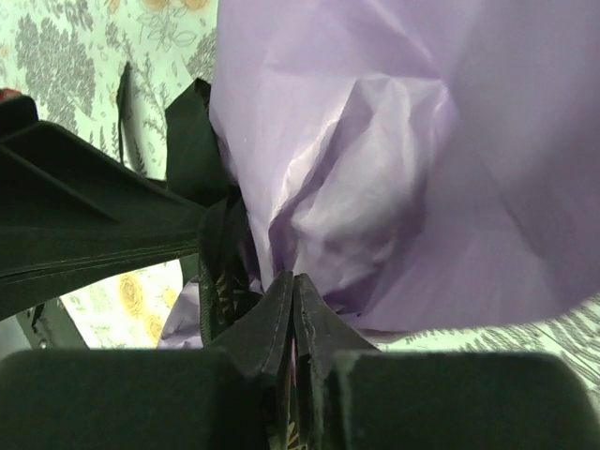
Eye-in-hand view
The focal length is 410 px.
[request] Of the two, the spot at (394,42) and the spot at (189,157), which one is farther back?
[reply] Farther: the spot at (189,157)
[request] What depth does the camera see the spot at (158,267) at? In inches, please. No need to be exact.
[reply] Approximately 12 inches.
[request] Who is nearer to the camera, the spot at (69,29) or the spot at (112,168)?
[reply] Pretty sure it's the spot at (112,168).
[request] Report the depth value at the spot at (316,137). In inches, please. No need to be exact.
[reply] Around 5 inches.
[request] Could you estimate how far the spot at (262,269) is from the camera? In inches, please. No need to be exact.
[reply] Approximately 6 inches.
